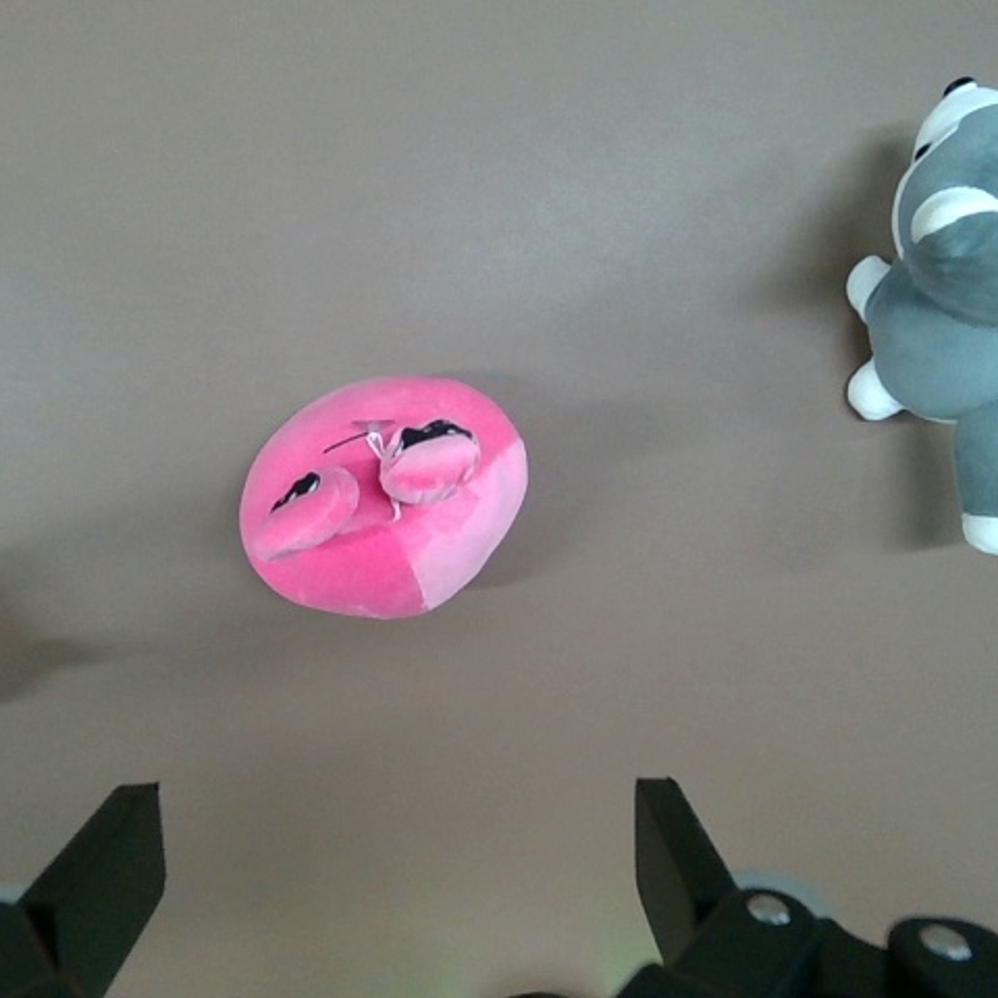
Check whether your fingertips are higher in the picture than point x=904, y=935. yes
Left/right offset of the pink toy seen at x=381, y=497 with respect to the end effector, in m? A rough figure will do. 0.03 to the left
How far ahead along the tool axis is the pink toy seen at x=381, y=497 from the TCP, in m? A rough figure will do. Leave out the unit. 0.28
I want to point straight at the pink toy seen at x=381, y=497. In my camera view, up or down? up
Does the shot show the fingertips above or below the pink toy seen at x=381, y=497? below
